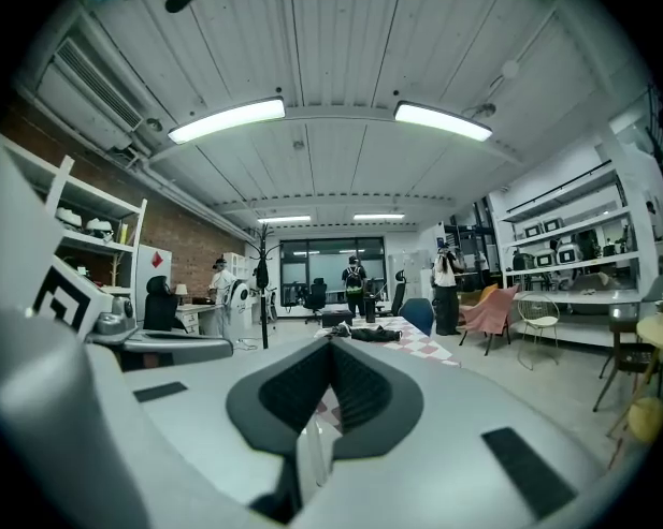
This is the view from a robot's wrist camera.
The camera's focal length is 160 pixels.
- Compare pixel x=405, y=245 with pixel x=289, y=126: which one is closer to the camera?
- Pixel x=289, y=126
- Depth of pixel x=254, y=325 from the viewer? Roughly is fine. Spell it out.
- Thirteen feet
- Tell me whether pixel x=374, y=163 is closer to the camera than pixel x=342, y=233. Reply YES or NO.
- YES
